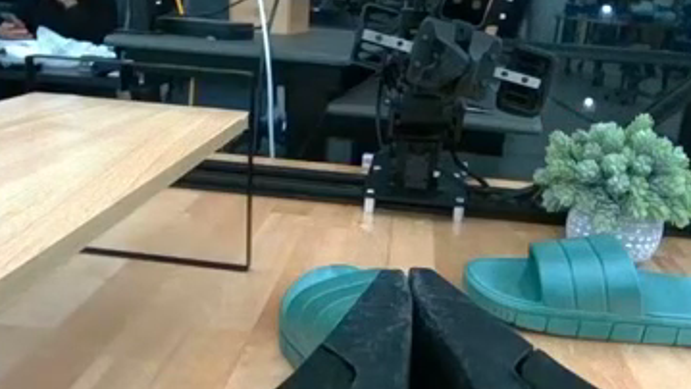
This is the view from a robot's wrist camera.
what depth is the surface at (241,187) at
Answer in centimetres. A rough figure will do. Just the number.
78
Of the surface at (214,131) and the surface at (405,301), which is a longer way from the camera?
surface at (214,131)
Determine whether the surface at (661,6) or the surface at (0,141) is closer to the camera.
surface at (0,141)
What's the as-the-crow-flies distance from the surface at (661,6) to the surface at (376,226) in centimetres? A rough figure will do. Just the number.
333
Where along the depth axis is the surface at (376,226), counting from the camera in centimetres? A rough figure will do. Just the number.
70
Compute the depth of the surface at (320,143) in camera coordinates. Answer in centimetres. A rough figure will do. Just the number.
109
How far is the surface at (214,131) from the surface at (405,301) in centimetres? A rough figure will do. Just the number.
39
